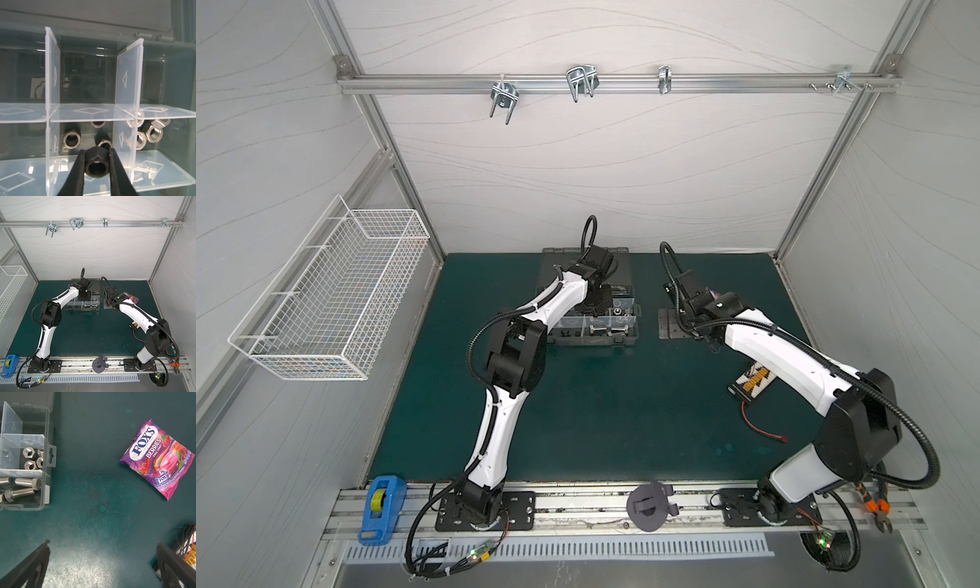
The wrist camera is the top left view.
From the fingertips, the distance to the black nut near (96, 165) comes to 0.5 centimetres.
